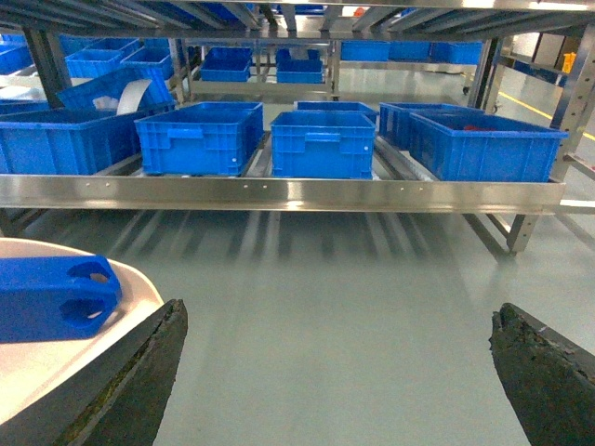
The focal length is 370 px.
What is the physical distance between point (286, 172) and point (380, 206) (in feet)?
1.009

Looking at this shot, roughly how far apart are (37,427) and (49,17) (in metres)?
1.744

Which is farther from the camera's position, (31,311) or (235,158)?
(235,158)

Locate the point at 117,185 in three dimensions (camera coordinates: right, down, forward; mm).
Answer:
(-547, -138, 1082)

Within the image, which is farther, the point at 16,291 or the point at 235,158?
the point at 235,158

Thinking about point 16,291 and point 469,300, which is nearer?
point 16,291

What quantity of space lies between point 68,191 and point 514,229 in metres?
1.529

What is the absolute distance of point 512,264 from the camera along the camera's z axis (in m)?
1.323

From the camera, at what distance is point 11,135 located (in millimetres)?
1031

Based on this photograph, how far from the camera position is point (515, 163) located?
1.117 meters

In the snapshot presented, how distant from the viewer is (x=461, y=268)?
1.305m

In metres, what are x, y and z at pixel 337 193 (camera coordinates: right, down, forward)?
(0.095, -0.115, 1.105)

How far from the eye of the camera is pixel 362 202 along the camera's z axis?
112.0cm

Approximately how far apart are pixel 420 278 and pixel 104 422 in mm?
1266

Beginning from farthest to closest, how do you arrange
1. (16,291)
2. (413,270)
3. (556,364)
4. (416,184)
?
(413,270)
(416,184)
(16,291)
(556,364)

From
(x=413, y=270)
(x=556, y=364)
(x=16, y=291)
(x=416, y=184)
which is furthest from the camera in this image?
(x=413, y=270)

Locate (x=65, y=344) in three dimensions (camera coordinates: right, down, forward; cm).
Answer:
(-15.9, 7.5, 24.6)

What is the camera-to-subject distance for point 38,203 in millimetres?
1098

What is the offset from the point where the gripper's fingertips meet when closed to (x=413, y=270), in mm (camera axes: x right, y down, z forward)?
(366, 110, 1185)

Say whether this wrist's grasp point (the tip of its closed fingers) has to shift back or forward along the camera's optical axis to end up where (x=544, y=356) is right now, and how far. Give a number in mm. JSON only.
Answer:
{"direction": "back", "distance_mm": 21}

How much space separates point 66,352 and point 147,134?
101.8cm

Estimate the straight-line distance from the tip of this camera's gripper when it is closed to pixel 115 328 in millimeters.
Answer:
216

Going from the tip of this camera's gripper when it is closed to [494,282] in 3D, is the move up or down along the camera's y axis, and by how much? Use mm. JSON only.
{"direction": "down", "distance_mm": 146}

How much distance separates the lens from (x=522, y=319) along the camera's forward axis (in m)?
0.090

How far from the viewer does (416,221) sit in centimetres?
156.3

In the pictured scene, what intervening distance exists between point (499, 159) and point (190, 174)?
956 millimetres

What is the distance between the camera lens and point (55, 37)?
1.595 m
